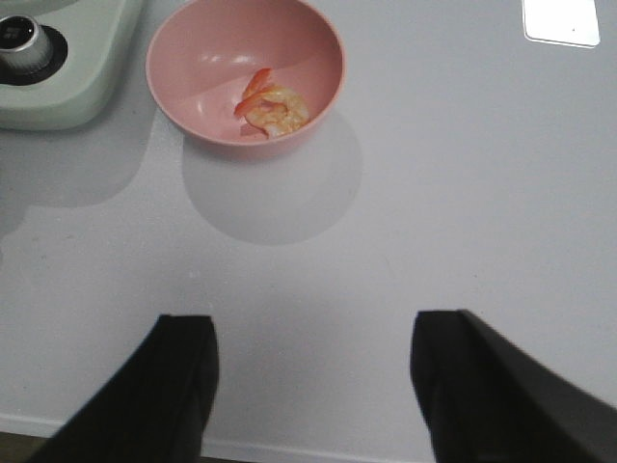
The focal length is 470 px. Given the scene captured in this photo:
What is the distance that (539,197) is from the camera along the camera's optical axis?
35.7 cm

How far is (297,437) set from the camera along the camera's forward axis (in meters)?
0.288

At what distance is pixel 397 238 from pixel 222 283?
127 millimetres

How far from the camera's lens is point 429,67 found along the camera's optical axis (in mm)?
400

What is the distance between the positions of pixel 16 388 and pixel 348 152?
27.0cm

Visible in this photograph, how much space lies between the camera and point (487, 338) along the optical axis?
0.101 meters

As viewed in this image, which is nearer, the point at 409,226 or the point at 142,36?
the point at 409,226

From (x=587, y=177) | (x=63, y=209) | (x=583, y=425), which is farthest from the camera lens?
(x=587, y=177)

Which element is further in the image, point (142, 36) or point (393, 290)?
point (142, 36)

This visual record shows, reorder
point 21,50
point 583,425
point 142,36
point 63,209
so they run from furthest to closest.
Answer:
point 142,36, point 63,209, point 21,50, point 583,425

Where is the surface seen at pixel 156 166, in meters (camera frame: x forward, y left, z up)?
(0.354, 0.111, 0.040)

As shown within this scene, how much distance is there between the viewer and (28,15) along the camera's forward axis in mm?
330

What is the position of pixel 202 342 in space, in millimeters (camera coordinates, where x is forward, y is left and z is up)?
(97, 21, -25)

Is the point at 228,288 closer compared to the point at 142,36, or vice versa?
the point at 228,288

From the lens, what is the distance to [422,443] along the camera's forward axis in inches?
11.38

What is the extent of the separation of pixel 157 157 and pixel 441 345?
300 mm

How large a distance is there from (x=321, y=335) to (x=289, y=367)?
0.095 feet

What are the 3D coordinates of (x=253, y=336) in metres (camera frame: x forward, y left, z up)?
(0.310, 0.034, -0.075)

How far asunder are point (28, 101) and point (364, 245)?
0.780ft

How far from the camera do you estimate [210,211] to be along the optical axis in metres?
0.342

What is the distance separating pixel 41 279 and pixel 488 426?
1.030 feet

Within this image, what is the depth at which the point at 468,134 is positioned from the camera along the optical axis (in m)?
0.376

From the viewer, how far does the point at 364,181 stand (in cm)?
35.6
